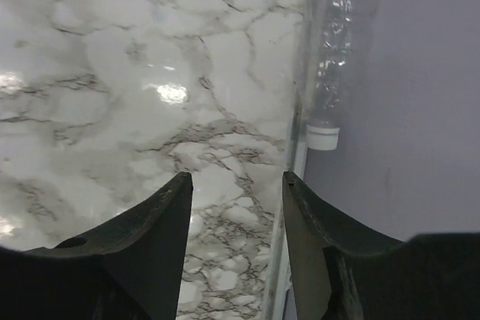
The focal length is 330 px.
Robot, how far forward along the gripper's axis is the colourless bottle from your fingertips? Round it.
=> 19 cm.
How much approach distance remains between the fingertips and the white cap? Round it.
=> 12 cm.
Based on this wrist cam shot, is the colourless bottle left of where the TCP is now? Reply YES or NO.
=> NO.
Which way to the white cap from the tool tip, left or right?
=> Right.
